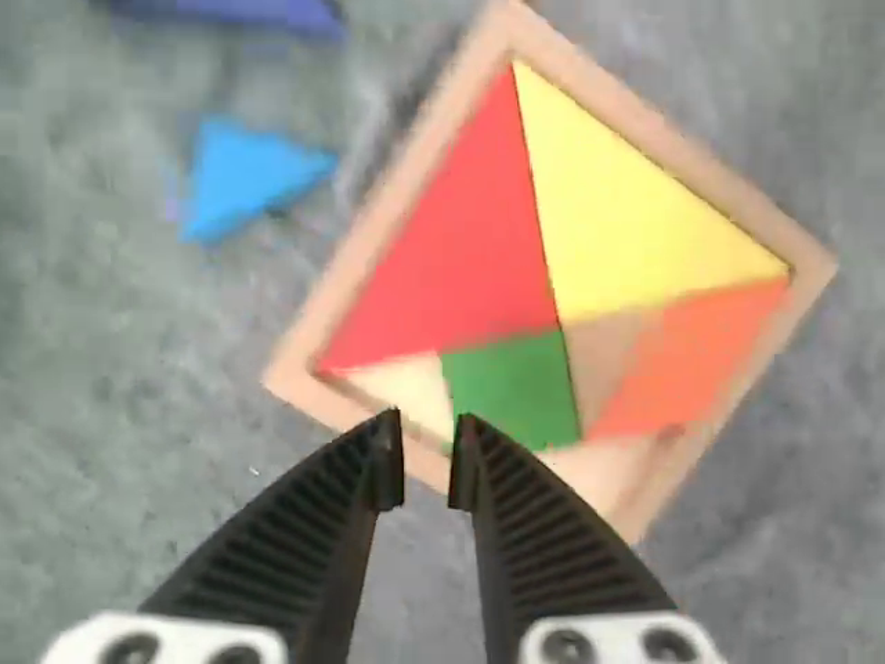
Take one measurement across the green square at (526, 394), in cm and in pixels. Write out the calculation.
True size: about 3.4 cm
Edges: (454, 411), (570, 385)
Size in the image = sqrt((570 - 454)^2 + (411 - 385)^2) = 119 px
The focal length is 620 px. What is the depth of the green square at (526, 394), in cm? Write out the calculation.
Depth = focal length * true size / size in the image = 620 * 3.4 / 119 = 17.7 cm
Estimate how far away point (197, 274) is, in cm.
17.3
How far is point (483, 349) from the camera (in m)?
0.175
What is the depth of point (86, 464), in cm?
18.1
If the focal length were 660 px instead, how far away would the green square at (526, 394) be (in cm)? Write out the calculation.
Depth = focal length * true size / size in the image = 660 * 3.4 / 119 = 18.9 cm
